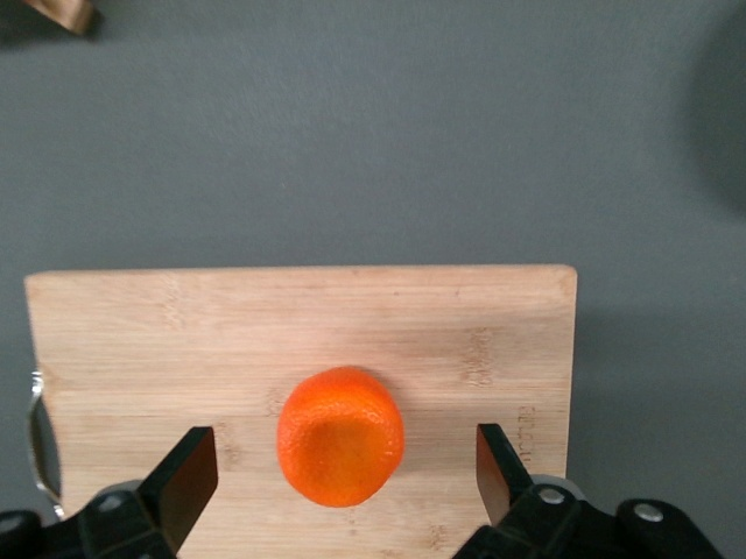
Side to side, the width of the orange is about 2.7 inches.
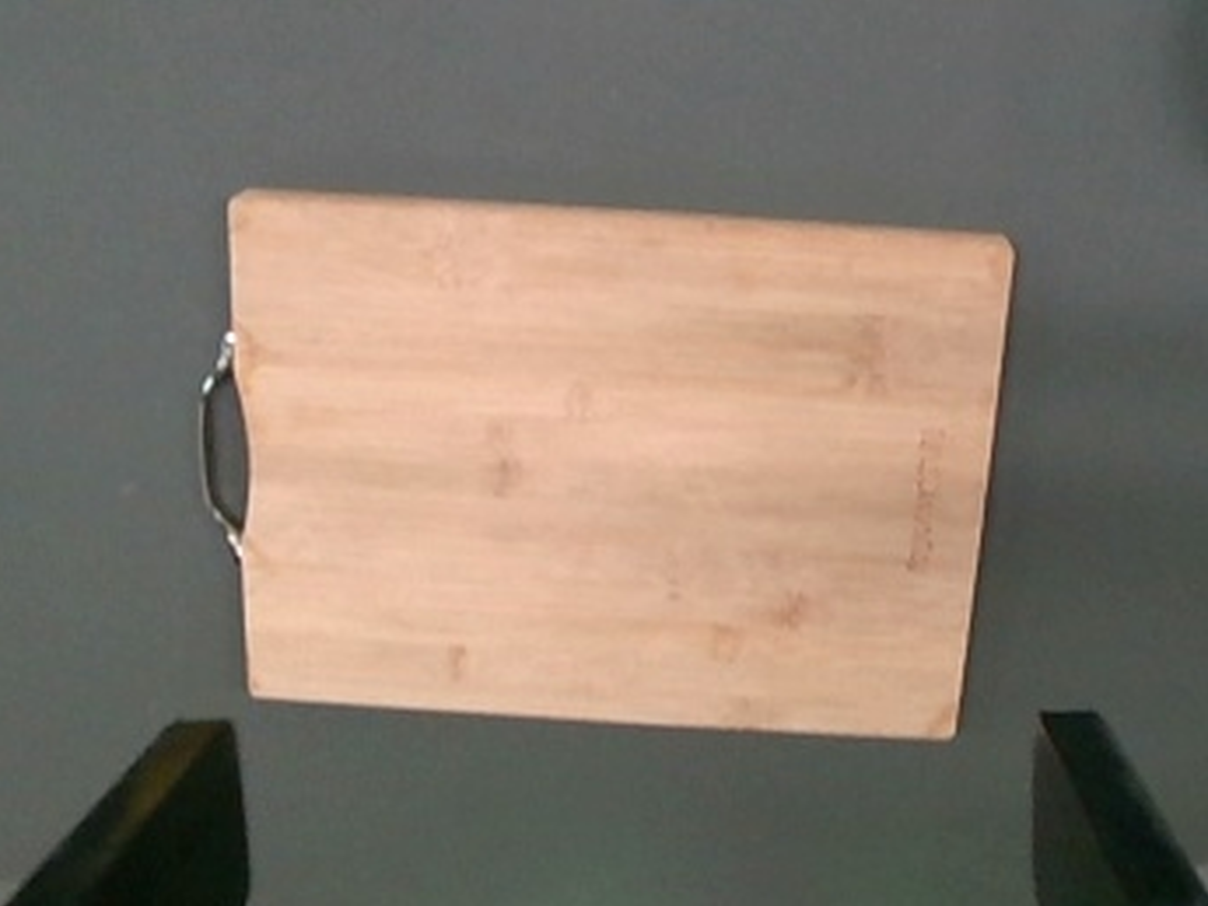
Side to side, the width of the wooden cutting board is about 12.9 inches.
